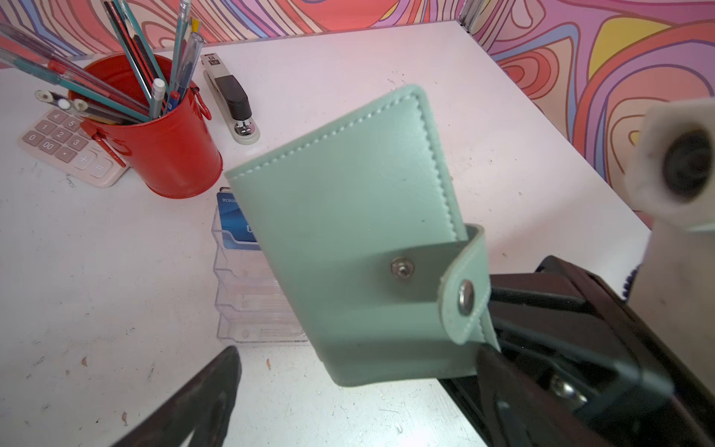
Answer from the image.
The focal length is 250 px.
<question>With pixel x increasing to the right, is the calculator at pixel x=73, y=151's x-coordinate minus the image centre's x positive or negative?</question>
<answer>Negative</answer>
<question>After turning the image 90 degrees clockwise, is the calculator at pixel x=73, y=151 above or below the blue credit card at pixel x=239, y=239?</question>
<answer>Above</answer>
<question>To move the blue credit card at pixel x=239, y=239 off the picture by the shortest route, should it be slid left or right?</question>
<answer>Left</answer>
